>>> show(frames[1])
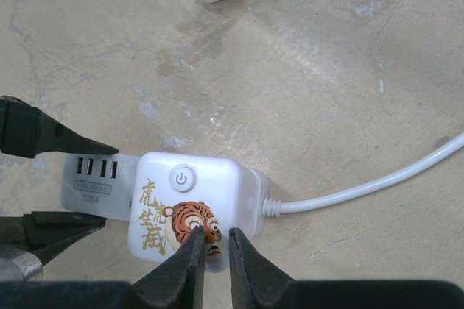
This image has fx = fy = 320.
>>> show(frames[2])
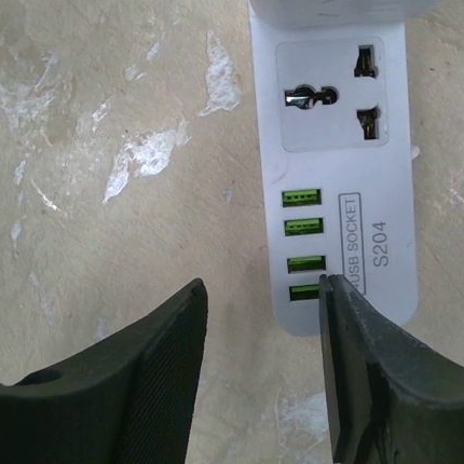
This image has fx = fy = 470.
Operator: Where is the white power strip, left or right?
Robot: right
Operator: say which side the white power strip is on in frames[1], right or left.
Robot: left
